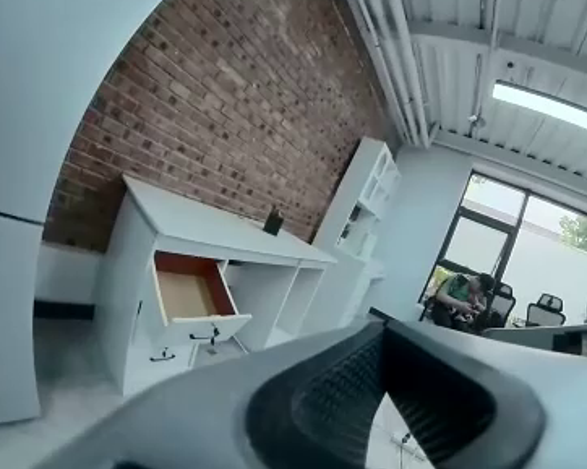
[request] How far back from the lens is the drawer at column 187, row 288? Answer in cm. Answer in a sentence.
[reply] Along the camera's viewing axis, the drawer at column 187, row 288 is 100.7 centimeters out.
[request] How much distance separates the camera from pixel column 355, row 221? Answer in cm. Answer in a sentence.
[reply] The camera is separated from pixel column 355, row 221 by 294.6 centimeters.
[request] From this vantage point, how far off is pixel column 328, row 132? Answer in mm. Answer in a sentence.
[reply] The depth of pixel column 328, row 132 is 2031 millimeters.
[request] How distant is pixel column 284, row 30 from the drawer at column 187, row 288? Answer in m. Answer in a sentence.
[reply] Measured point to point, the drawer at column 187, row 288 and pixel column 284, row 30 are 1.500 meters apart.
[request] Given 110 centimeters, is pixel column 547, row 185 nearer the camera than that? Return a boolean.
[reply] false
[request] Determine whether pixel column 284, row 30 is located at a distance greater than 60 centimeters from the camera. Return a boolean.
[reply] true
